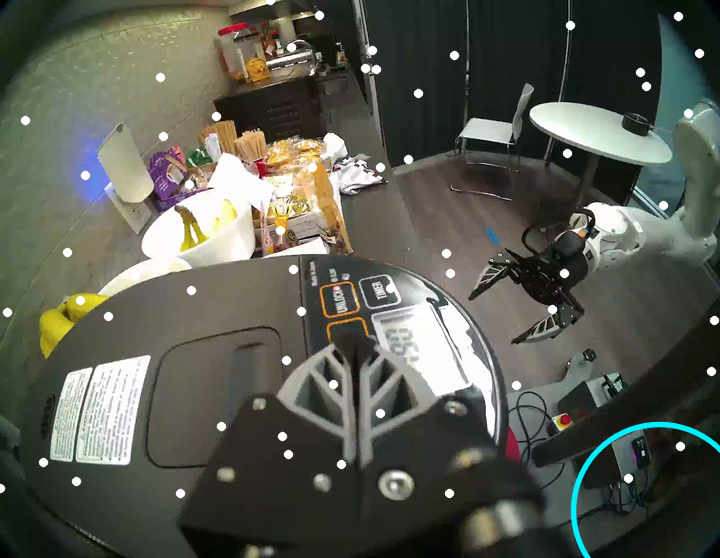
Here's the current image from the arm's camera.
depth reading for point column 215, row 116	91.7 cm
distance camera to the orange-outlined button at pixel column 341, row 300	13.9 cm
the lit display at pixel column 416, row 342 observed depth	11.9 cm
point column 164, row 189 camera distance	60.4 cm
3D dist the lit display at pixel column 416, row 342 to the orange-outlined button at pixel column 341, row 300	4.3 cm
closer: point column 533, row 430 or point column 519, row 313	Point column 533, row 430
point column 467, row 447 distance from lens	6.2 cm
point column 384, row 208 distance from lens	74.6 cm
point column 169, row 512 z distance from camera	7.4 cm
